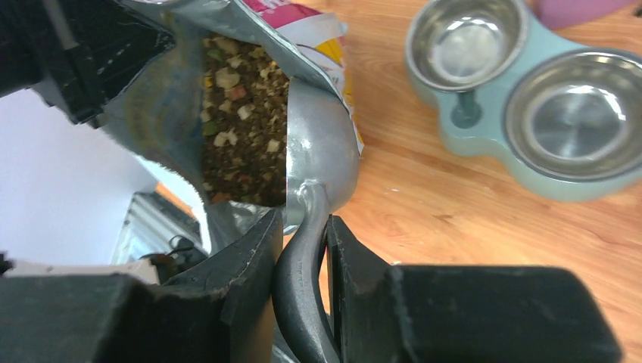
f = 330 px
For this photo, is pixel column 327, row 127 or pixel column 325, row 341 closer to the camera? Pixel column 325, row 341.
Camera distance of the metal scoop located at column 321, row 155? 158 mm.
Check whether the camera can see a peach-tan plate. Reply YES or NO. NO.
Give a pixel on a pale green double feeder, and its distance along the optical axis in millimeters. column 493, row 147, 364 mm
